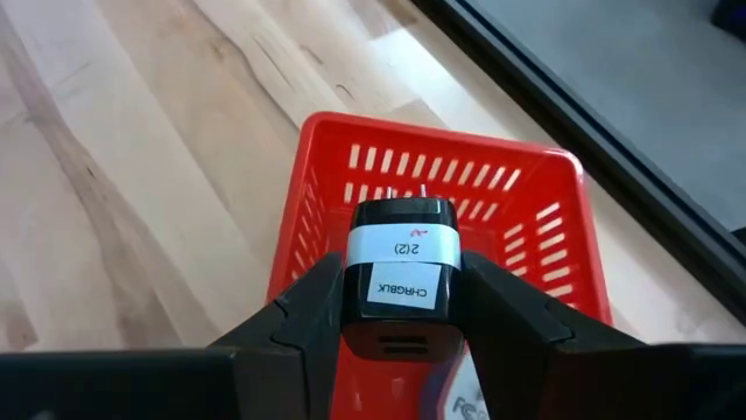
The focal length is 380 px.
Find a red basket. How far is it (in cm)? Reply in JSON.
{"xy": [508, 181], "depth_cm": 16.9}
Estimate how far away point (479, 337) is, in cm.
8.7
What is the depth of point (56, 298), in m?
0.160
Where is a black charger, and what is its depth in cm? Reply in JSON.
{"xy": [402, 272], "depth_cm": 9.4}
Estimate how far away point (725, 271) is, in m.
0.194
